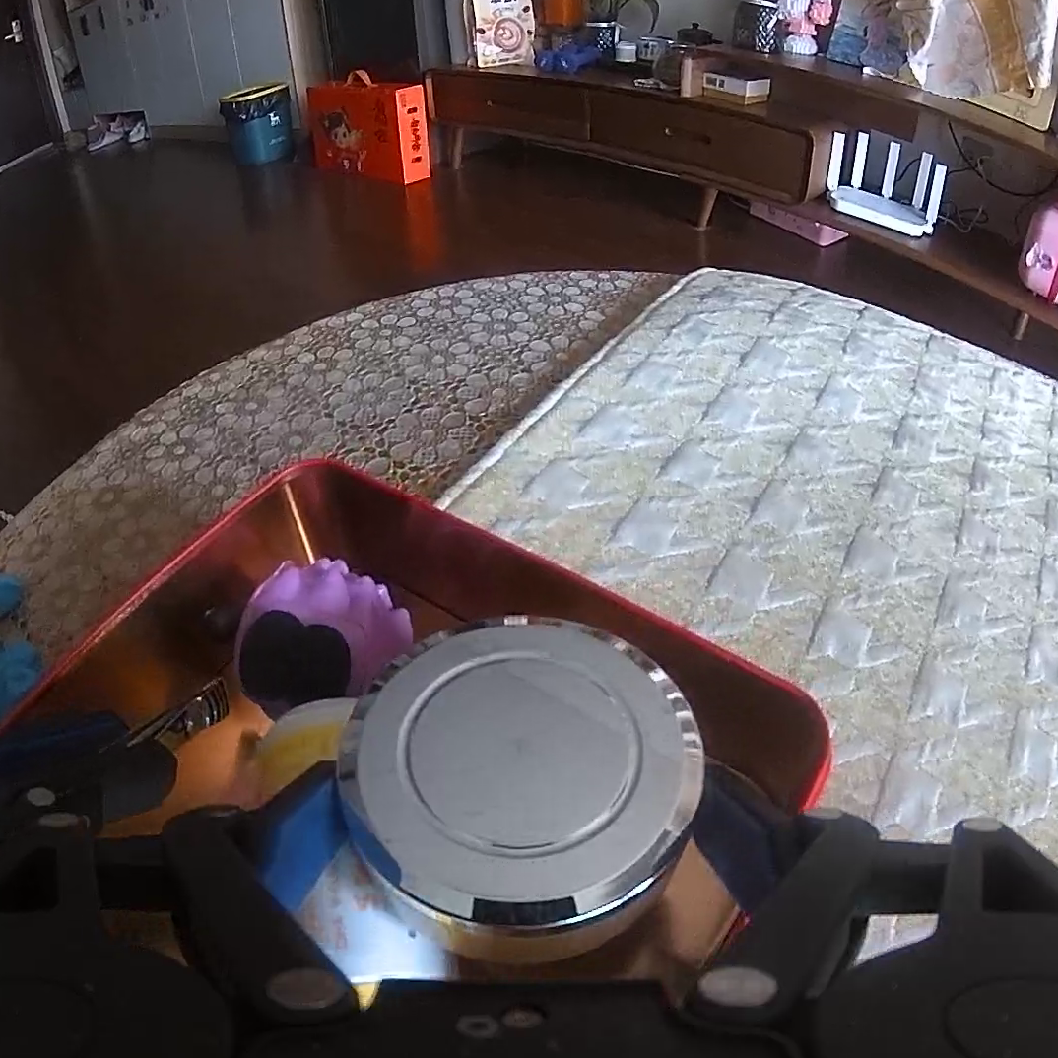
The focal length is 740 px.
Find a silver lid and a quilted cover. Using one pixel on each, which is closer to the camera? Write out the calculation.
Silver lid: pixel (520, 771), depth ≈ 11.0 cm
Quilted cover: pixel (1029, 612), depth ≈ 25.3 cm
Comparison: 11.0 < 25.3
Answer: silver lid
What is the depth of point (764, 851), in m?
0.097
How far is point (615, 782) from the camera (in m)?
0.108
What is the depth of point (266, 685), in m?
0.189
